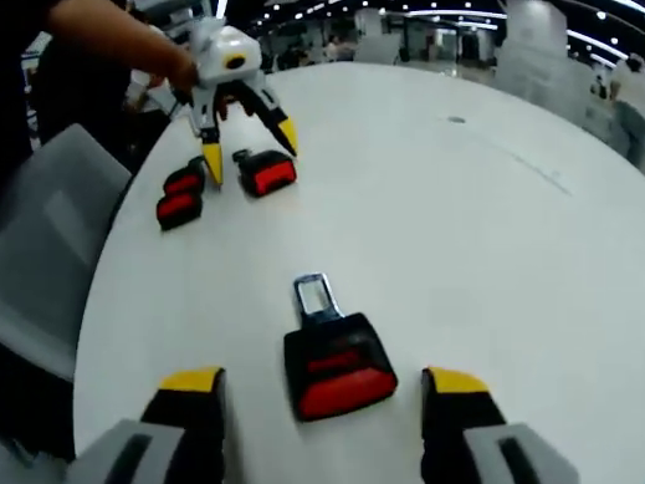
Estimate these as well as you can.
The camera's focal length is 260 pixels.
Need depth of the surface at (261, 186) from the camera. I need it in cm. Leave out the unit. 26.2
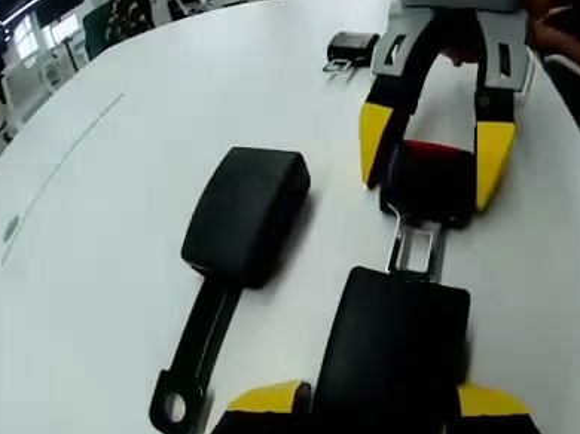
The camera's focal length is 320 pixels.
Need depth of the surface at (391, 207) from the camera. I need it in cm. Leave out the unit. 15.7
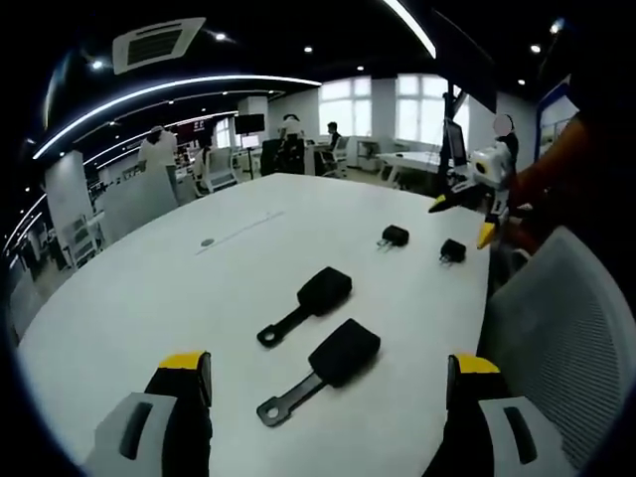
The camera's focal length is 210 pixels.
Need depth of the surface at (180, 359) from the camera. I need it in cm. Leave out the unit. 7.0
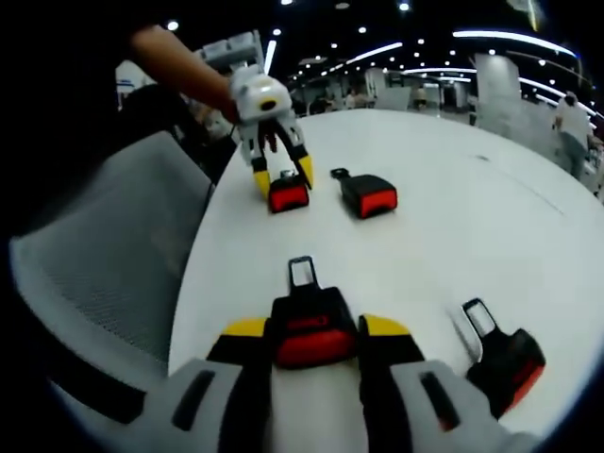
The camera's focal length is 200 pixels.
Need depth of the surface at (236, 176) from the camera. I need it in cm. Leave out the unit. 44.3
